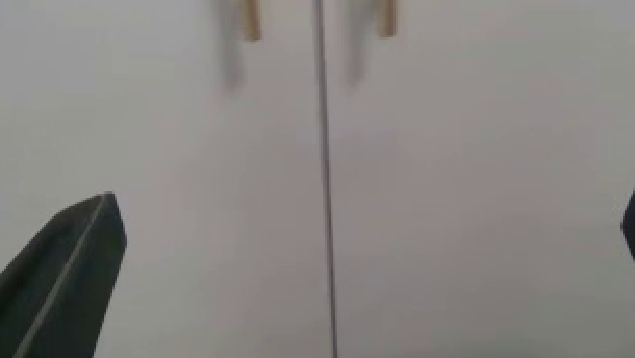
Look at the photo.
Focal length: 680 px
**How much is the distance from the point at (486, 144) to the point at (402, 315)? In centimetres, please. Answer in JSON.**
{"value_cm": 19.3}

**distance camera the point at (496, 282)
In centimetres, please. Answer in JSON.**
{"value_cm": 58.8}

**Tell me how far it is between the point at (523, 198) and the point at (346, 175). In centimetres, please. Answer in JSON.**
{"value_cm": 14.1}

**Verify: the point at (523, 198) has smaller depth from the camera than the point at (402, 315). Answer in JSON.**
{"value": true}

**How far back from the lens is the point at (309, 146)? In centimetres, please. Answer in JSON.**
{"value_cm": 49.4}

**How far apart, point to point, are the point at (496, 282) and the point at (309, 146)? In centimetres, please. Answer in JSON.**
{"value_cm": 21.9}

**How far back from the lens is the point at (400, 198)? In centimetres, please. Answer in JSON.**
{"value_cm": 52.6}

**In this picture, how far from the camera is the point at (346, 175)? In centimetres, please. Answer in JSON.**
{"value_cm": 51.1}

